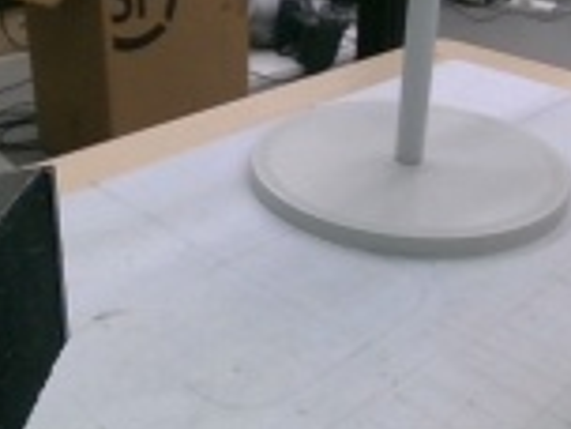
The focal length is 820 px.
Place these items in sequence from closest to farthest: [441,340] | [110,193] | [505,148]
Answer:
[441,340] < [110,193] < [505,148]

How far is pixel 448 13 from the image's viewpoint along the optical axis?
329.4cm

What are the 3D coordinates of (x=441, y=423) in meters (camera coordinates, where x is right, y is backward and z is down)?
(0.064, -0.343, 0.086)

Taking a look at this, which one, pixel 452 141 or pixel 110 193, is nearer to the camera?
pixel 110 193

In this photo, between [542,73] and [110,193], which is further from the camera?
[542,73]

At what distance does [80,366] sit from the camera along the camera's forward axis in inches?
14.55

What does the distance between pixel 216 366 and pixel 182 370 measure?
0.050 ft

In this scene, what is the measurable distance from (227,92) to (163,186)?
1.66 m

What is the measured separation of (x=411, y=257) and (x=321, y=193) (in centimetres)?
7.2

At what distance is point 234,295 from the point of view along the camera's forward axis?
421mm

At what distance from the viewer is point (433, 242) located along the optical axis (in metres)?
0.45

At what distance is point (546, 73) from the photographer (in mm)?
782

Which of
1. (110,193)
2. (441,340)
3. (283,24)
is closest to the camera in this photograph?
(441,340)

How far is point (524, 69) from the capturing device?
2.603 ft

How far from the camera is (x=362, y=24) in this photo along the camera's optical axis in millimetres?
1597

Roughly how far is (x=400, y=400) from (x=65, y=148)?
177.1 centimetres

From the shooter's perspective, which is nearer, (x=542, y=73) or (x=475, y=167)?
(x=475, y=167)

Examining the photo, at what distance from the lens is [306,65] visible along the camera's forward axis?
258.2 centimetres

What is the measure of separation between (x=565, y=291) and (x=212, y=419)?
0.662 ft

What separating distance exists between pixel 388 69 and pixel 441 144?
23.2 centimetres

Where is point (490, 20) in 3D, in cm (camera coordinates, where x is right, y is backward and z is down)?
(81.4, -323.0, -77.3)

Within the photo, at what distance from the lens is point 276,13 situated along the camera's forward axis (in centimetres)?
264.8

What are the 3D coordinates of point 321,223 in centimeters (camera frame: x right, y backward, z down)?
(2.0, -47.0, 0.5)
